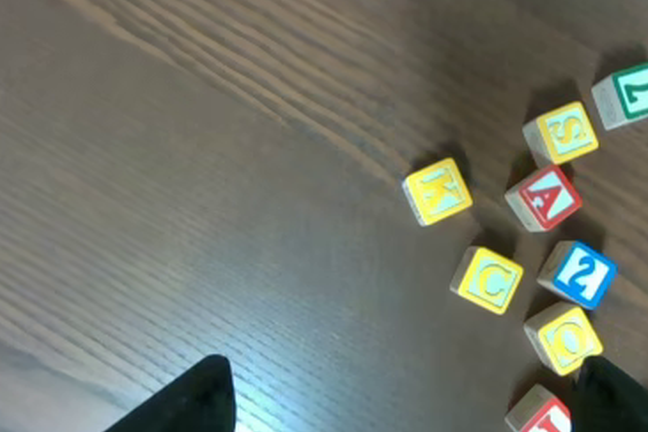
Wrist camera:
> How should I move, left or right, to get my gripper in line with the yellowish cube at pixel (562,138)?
Right
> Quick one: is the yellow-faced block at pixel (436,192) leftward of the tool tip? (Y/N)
N
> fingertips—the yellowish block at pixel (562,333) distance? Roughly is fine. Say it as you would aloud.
Twenty-five centimetres
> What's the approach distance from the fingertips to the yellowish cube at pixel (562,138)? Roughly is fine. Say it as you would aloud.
Twenty-four centimetres
